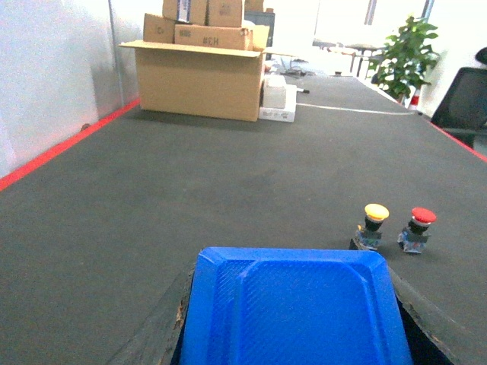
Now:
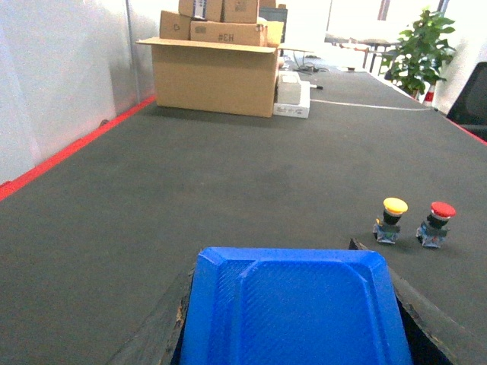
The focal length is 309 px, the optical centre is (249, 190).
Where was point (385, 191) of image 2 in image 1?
[368, 196]
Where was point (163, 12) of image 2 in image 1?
[146, 15]
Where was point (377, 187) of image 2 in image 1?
[360, 192]
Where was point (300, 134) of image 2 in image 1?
[286, 138]
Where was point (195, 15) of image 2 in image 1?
[179, 18]
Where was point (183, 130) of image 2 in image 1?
[167, 134]
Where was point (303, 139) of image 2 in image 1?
[288, 143]
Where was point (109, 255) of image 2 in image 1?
[85, 265]
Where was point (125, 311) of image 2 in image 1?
[98, 324]
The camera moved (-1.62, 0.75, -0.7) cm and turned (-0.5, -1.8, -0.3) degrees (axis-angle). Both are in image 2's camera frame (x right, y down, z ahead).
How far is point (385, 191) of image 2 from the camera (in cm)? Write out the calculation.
Match in image 1: (368, 196)
Lens distortion: small
With the camera's turn undone = (368, 196) rotated by (0.5, 1.8, 0.3) degrees = (379, 194)
Disparity in x = 379 - 385 = -6 px, too small to triangulate
Depth by eye ≈ 73.6 cm
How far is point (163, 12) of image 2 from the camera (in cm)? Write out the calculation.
Match in image 1: (146, 15)
Lens distortion: small
With the camera's turn undone = (146, 15) rotated by (0.5, 1.8, 0.3) degrees = (157, 13)
Disparity in x = 157 - 163 = -6 px, too small to triangulate
Depth by eye ≈ 110.7 cm
